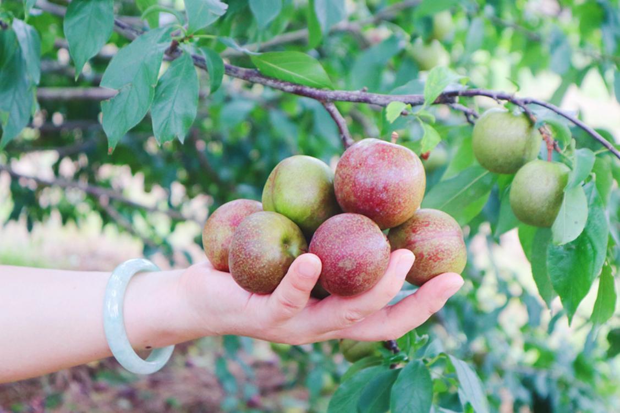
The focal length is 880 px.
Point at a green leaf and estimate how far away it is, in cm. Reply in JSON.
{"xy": [580, 256], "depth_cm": 52.4}
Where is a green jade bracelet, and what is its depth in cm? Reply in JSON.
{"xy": [118, 324], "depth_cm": 56.3}
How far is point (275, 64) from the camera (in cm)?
57.2
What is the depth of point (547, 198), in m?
0.531
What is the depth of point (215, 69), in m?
0.552
